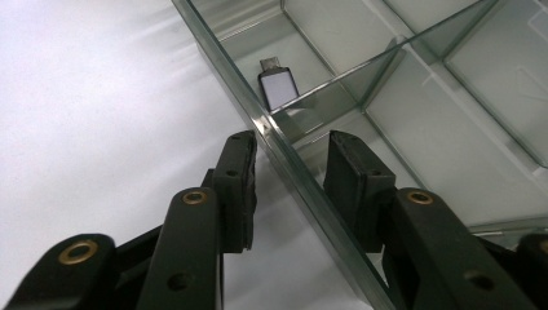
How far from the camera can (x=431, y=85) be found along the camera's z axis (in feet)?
0.272

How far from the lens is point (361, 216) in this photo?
2.68 inches

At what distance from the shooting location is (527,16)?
0.094 m

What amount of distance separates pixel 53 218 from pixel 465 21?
168 millimetres

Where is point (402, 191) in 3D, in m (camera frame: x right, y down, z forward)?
(0.029, 0.008, 0.062)

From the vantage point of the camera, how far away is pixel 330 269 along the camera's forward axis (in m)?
0.102

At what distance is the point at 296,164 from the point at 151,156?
2.73 inches

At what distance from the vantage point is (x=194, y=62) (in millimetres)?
129

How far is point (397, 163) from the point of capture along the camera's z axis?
0.114 m

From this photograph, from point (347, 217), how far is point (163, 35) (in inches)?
4.69

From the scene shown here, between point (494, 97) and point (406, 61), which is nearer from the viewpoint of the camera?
point (406, 61)

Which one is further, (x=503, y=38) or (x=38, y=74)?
(x=38, y=74)

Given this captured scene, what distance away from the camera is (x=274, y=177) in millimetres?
112

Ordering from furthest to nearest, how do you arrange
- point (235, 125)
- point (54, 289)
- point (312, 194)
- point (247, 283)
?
point (235, 125) → point (247, 283) → point (312, 194) → point (54, 289)

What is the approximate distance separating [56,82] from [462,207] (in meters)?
0.172

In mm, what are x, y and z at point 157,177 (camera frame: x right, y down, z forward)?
(-46, 9, 111)

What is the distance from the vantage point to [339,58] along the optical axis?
0.121 m

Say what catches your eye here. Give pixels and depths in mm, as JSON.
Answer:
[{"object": "box", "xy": [304, 187], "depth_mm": 73}]
